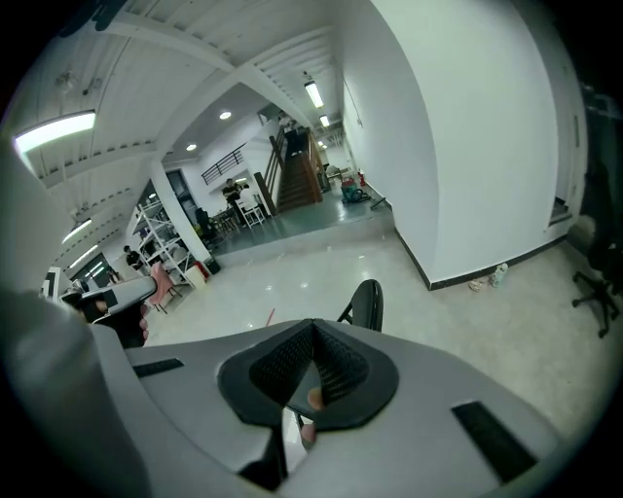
how far away is the spot at (342,225) from the camera in this shot
[meters] Roughly is fine.
1.9 meters
how far away is the spot at (423,178) from the camera in this shot
[meters] Roughly is fine.
0.7 meters
how far away is the spot at (253,259) from the camera in this shot
[meters] Roughly is fine.
2.5 meters
how far away is the spot at (239,251) from the camera in this shot
[meters] Roughly is fine.
2.5 meters
how far away is the spot at (271,238) from the camera in this shot
[meters] Roughly is fine.
2.4 meters
how far away is the spot at (319,124) from the camera in this shot
[meters] Roughly is fine.
4.6 meters
The spot at (305,179) is how far from the camera? [meters] Roughly is fine.
4.3 meters
How far would I have to move to get from the spot at (239,251) to the spot at (319,124) in a straight line? [meters] Roughly is fine.
5.3 meters
